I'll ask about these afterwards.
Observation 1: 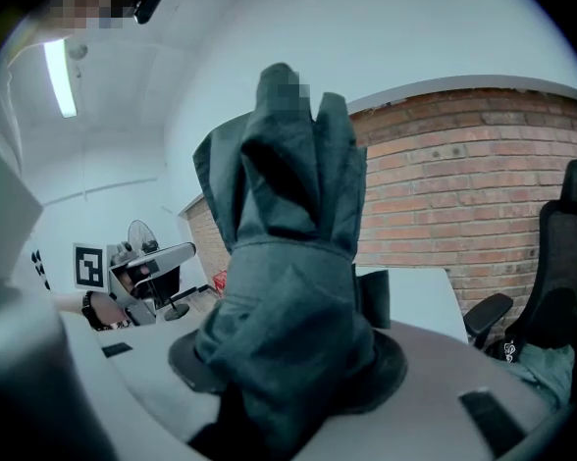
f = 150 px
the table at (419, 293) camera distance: 38.1 centimetres
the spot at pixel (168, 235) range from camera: 201.0 centimetres
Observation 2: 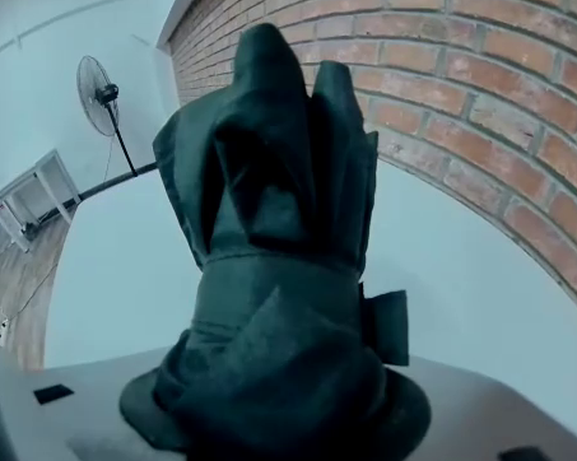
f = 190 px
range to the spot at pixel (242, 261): 9.8 centimetres
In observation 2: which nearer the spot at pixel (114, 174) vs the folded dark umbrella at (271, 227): the folded dark umbrella at (271, 227)
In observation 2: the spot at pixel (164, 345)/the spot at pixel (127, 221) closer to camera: the spot at pixel (164, 345)
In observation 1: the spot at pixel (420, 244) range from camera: 48.2 centimetres
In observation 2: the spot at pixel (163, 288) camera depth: 16.3 centimetres
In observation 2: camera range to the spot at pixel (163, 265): 18.3 centimetres
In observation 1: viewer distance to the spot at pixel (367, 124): 49.3 centimetres
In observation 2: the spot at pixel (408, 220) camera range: 24.5 centimetres
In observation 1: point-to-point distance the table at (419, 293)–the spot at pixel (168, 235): 287.6 centimetres
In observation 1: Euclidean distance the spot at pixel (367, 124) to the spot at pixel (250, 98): 62.7 centimetres
